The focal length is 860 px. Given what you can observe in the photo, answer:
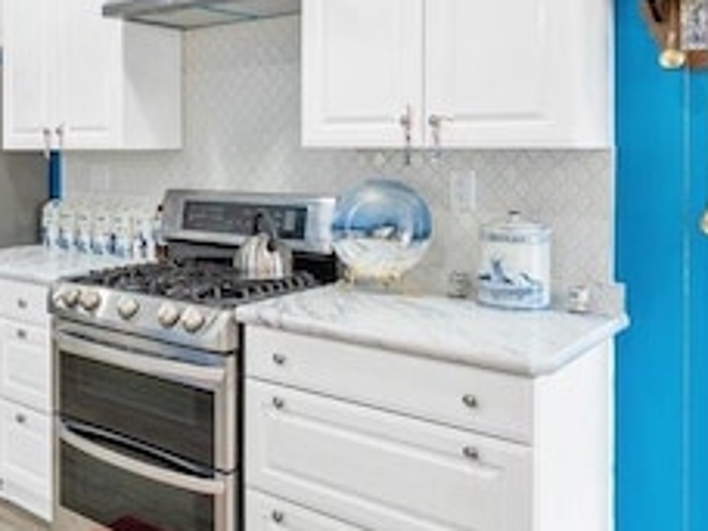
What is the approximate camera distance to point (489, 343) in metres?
2.22

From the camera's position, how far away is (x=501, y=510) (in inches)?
86.6

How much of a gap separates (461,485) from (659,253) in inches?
35.2

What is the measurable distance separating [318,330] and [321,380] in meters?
0.14

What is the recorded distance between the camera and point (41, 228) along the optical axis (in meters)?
3.94

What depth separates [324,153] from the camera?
319 centimetres

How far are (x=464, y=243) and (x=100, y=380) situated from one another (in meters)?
1.27

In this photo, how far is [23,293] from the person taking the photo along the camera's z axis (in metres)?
3.08

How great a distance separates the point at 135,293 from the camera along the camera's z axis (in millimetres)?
2710

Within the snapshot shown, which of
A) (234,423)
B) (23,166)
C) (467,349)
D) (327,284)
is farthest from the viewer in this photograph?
(23,166)

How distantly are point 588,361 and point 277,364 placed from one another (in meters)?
0.80

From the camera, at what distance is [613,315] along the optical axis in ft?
8.76

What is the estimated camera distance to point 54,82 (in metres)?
3.37

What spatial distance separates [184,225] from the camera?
3.39 meters

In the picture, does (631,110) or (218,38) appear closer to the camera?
(631,110)

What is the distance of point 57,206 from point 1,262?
1.94 feet

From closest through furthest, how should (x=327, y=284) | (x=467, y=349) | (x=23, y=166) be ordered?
(x=467, y=349) < (x=327, y=284) < (x=23, y=166)

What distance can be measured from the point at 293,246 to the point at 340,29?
0.83 metres

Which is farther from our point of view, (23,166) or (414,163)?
(23,166)

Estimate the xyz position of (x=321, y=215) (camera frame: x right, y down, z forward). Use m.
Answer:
(-0.13, -0.18, 3.10)

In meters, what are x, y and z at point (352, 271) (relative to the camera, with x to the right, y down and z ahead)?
(-0.03, 0.01, 2.96)

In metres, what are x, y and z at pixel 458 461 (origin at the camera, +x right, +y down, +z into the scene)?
(0.21, 0.45, 2.23)

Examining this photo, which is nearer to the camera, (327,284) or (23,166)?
(327,284)
